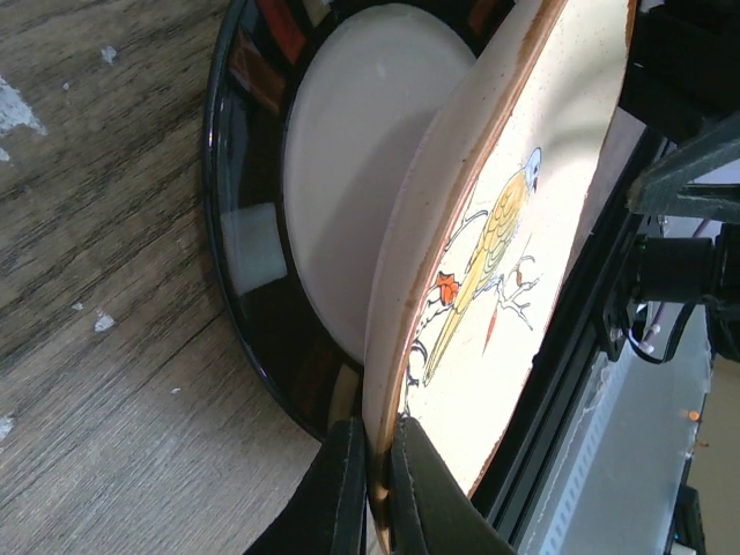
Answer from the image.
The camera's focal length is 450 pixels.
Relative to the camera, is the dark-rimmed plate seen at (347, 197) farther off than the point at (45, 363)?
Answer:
yes
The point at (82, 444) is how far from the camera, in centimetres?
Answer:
About 12.3 cm from the camera.
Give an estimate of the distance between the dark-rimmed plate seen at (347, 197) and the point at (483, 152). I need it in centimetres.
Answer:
Just about 9.7 cm.
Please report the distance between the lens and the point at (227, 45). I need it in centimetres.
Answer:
Roughly 11.6 cm.
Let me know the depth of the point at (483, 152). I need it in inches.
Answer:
I'd estimate 3.2 in.
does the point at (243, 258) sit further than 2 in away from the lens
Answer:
yes
